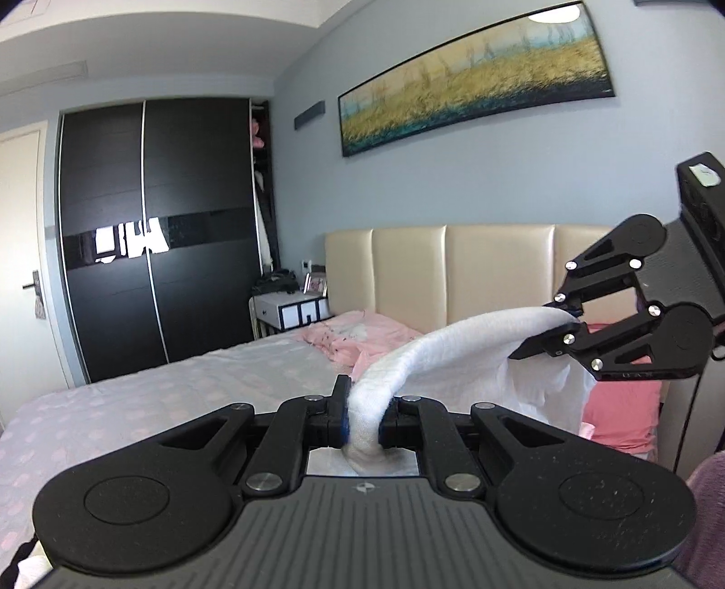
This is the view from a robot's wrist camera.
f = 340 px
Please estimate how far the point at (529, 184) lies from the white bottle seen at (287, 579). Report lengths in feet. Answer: no white bottle in this image
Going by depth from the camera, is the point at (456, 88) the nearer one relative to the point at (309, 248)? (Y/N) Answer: Y
